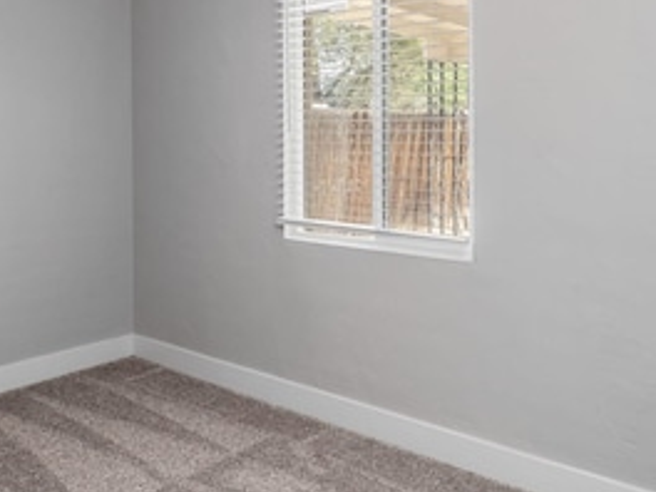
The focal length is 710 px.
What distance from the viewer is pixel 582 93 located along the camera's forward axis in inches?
92.4

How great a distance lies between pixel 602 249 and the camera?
2377mm

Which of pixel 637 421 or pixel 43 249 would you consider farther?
pixel 43 249

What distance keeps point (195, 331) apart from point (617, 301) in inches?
90.5

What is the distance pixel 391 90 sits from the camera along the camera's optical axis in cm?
293

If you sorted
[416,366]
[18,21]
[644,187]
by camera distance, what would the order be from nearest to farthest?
[644,187] < [416,366] < [18,21]

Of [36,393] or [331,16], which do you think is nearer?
[331,16]

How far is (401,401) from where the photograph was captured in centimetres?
305

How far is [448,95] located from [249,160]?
115 cm

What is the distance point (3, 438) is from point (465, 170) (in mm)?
2251

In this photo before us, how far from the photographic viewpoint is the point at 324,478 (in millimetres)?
2816

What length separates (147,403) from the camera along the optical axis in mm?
3568

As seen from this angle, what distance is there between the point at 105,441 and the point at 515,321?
1777 millimetres

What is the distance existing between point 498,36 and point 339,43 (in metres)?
0.82

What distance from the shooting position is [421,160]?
2.88 m

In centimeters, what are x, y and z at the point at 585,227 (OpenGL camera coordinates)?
(88, 7, -241)

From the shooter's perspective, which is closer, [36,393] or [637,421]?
[637,421]

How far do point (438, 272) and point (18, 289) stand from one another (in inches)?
88.8

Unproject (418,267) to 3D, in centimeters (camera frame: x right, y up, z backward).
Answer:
(37, -7, -291)

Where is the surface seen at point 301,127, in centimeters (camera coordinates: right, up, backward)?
(-12, 57, -332)

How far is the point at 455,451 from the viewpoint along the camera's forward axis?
2.87m

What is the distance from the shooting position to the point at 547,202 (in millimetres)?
2487

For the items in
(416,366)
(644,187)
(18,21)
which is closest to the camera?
(644,187)
